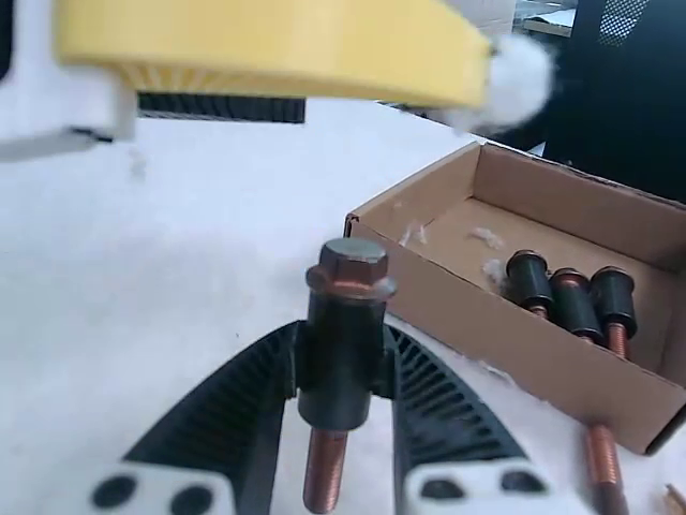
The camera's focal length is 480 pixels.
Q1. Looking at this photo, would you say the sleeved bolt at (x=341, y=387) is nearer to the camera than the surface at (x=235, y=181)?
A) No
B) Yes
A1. B)

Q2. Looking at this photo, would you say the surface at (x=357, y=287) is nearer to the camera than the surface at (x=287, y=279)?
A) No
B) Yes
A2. B)

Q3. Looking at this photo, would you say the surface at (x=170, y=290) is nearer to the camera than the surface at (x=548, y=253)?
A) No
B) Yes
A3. B)

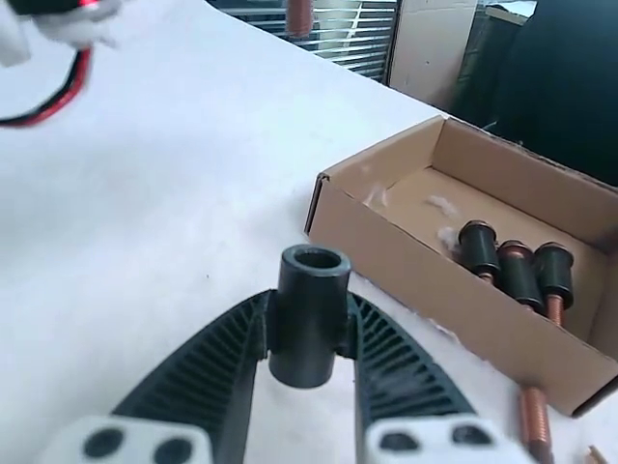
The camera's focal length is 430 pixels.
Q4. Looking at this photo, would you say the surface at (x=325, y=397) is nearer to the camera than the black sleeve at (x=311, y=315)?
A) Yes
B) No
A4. B)

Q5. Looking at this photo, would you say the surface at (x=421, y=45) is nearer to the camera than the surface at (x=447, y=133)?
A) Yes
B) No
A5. B)

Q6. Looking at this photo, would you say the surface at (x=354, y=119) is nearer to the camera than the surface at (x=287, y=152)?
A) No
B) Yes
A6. A)

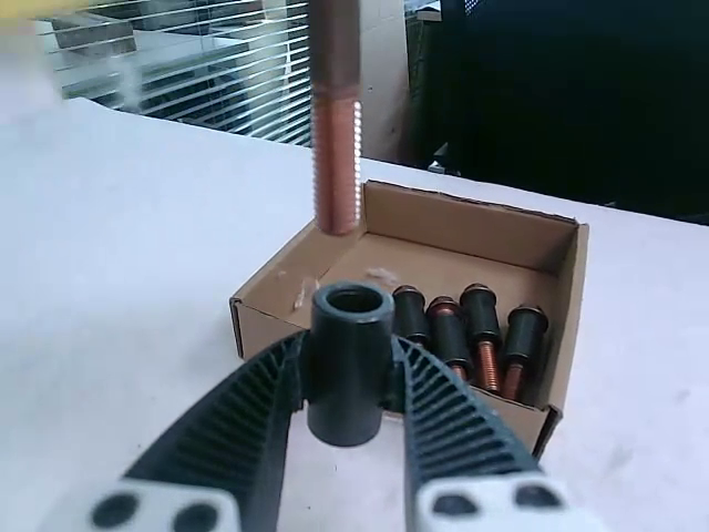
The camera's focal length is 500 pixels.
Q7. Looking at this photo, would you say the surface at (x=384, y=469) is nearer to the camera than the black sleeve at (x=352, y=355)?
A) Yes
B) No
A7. B)

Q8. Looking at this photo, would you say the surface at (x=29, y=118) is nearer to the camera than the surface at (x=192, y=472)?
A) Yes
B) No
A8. B)

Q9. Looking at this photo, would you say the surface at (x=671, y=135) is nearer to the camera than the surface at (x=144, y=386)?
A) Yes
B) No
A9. B)

